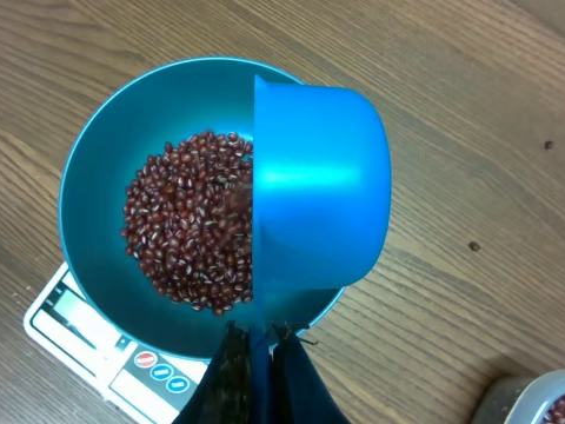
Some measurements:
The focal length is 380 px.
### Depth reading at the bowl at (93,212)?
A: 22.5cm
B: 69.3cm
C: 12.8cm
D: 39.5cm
A

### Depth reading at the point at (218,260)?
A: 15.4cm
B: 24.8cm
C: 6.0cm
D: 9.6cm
B

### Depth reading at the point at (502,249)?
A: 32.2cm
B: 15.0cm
A

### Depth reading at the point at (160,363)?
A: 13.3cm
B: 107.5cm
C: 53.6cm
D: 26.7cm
D

